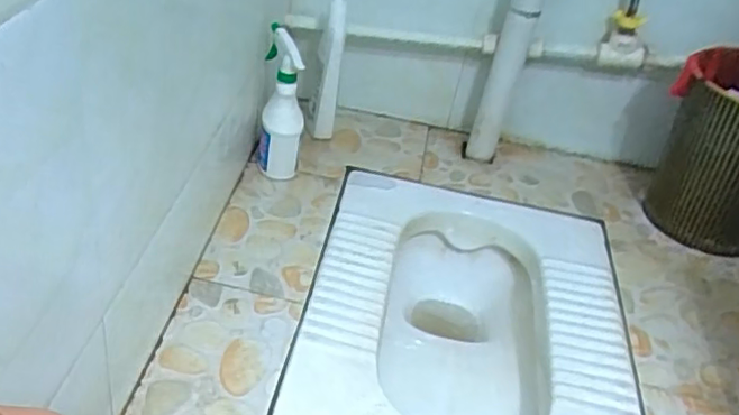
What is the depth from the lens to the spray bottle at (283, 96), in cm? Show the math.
Opposite edges: (286, 29), (275, 180)
True size parallel to the image plane ≈ 23.7 cm
Size in pixels = √((286 - 275)² + (180 - 29)²) = 151 px
Focal length ≈ 680 px
Depth = focal length × true size / size in pixels = 680 × 23.7 / 151 = 106.7 cm
